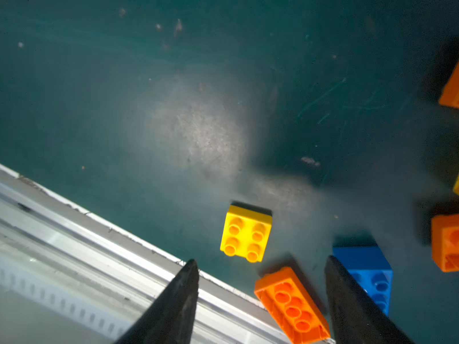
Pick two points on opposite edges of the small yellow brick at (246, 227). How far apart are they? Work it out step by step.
Physical size: about 3.6 cm
Opposite edges: (240, 256), (252, 206)
Size in the image = sqrt((252 - 240)^2 + (256 - 206)^2) = 51 px
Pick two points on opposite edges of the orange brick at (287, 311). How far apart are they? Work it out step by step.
Physical size: about 3.4 cm
Opposite edges: (275, 320), (311, 297)
Size in the image = sqrt((311 - 275)^2 + (320 - 297)^2) = 43 px
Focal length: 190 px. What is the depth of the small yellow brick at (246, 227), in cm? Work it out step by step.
Distance = focal length * physical size / size in the image = 190 * 3.6 / 51 = 13.4 cm
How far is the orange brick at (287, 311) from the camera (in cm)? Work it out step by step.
Distance = focal length * physical size / size in the image = 190 * 3.4 / 43 = 15.0 cm
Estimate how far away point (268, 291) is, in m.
0.149
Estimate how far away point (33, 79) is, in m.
0.126
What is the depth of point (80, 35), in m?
0.114
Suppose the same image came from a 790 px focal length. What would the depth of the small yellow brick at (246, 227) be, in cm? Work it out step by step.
Distance = focal length * physical size / size in the image = 790 * 3.6 / 51 = 55.8 cm
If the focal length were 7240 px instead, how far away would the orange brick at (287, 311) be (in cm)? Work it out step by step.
Distance = focal length * physical size / size in the image = 7240 * 3.4 / 43 = 572.5 cm
